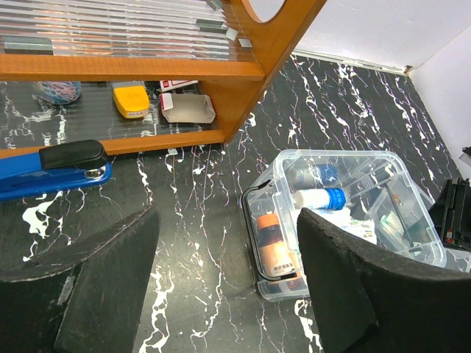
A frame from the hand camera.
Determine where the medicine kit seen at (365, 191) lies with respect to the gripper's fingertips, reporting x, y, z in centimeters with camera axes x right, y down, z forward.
(21.4, 0.2, 30.2)
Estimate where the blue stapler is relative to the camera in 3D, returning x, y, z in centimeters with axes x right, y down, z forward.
(-17.0, -1.5, 31.3)
